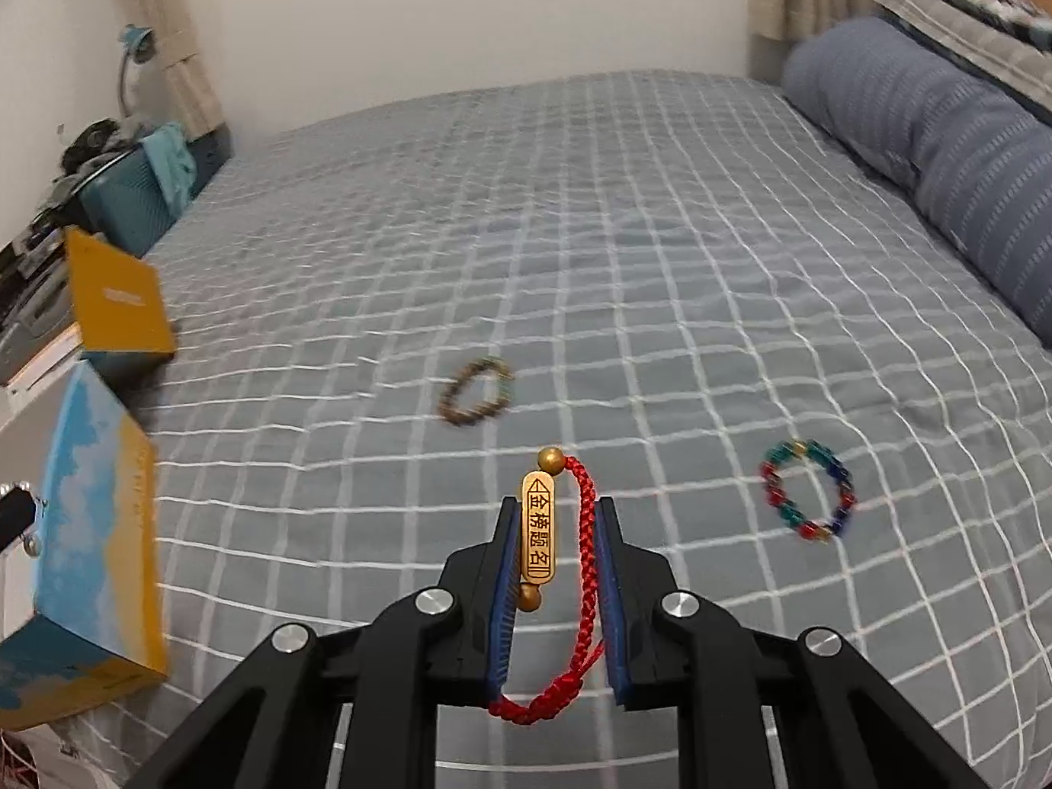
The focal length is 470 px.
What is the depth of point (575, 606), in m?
0.225
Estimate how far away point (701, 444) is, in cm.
28.6
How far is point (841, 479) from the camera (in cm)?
25.3
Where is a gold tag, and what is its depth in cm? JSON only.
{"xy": [539, 540], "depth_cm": 11.3}
